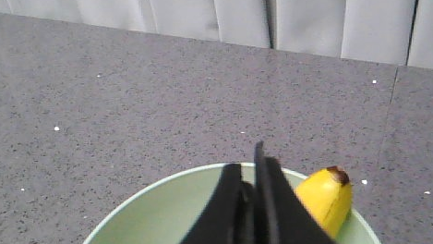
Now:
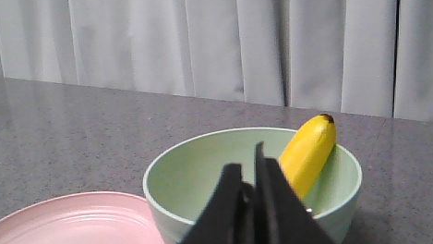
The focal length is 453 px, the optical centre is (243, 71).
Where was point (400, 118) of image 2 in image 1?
[416, 67]
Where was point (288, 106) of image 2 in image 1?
[274, 49]
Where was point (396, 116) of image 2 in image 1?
[411, 64]
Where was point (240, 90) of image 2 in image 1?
[214, 27]
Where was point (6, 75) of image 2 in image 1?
out of view
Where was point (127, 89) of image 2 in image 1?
[73, 20]
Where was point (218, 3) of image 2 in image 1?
out of view
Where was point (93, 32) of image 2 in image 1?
out of view
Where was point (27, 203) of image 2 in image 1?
out of view
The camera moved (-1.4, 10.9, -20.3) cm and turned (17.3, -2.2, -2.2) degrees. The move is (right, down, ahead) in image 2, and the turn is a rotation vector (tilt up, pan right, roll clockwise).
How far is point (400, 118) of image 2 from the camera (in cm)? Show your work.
Same point in image 1: (416, 67)
Lens distortion: small
With the camera's turn undone = (416, 67) rotated by (-17.3, 2.2, 2.2) degrees = (442, 216)
Parallax in y = 216 - 118 = 98 px
Pixels from centre = 216 - 71 = 145 px
Depth = (focal length * move down - pixels from centre * move ahead) / parallax = (453 * 10.9 - 145 * (-20.3)) / 98 = (4937.7 - (-2943.5)) / 98 = 7881.2 / 98 = 80.4 cm
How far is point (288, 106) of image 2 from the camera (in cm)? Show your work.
Same point in image 1: (274, 49)
Lens distortion: small
With the camera's turn undone = (274, 49) rotated by (-17.3, 2.2, 2.2) degrees = (291, 190)
Parallax in y = 190 - 106 = 84 px
Pixels from centre = 190 - 71 = 119 px
Depth = (focal length * move down - pixels from centre * move ahead) / parallax = (453 * 10.9 - 119 * (-20.3)) / 84 = (4937.7 - (-2415.7)) / 84 = 7353.4 / 84 = 87.5 cm
